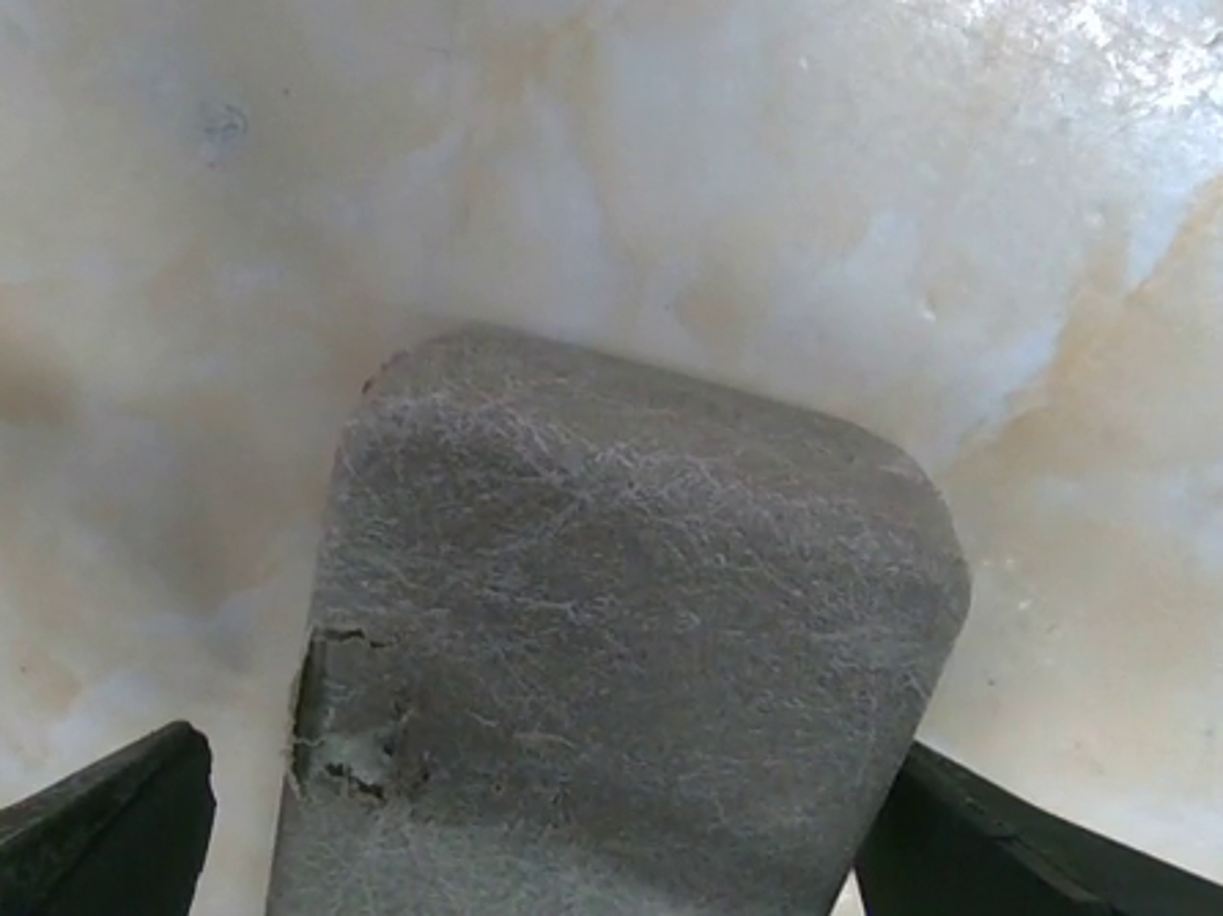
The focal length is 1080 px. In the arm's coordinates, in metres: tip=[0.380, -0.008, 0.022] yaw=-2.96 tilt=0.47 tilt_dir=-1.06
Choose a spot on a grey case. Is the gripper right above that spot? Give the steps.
Grey case: pixel (590, 752)
Going straight down, the gripper lands at: (532, 741)
Offset right in the image ~ 0.010 m
Offset up in the image ~ 0.016 m
Image right, in the arm's axes = (cos(yaw), sin(yaw)) = (cos(-2.96), sin(-2.96)) = (-0.984, -0.181)
Image up, in the arm's axes = (-sin(yaw), cos(yaw)) = (0.181, -0.984)
Move = offset right * image right + offset up * image up = 0.010 * (-0.984, -0.181) + 0.016 * (0.181, -0.984) = (-0.007, -0.018) m
Target = tip + move = (0.380, -0.008) + (-0.007, -0.018) = (0.373, -0.026) m
Length of the move = sqrt((-0.007)**2 + (-0.018)**2) = 0.019 m
Lined up (within 0.02 m)? 0.019 < 0.02, so yes
